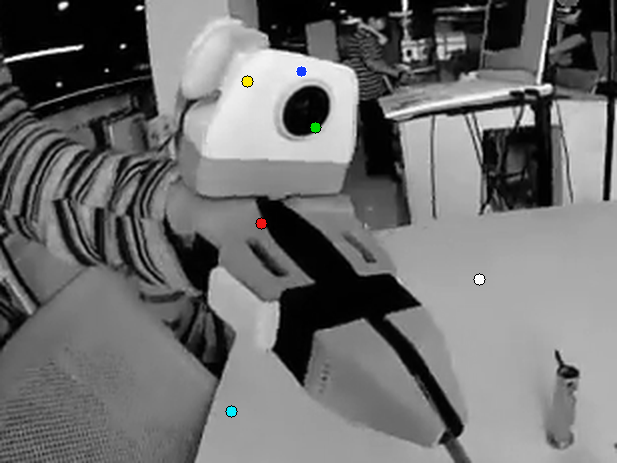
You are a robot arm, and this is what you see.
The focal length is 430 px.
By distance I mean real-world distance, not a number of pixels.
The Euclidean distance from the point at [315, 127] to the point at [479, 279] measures 12.3 in.
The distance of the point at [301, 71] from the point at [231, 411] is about 11.0 in.
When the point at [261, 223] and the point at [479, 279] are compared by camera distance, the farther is the point at [479, 279].
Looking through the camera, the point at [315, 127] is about 7.2 in away.
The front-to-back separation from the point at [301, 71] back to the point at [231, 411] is 6.7 in.
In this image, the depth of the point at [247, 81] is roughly 6.4 in.
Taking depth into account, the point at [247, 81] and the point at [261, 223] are 2.3 in apart.
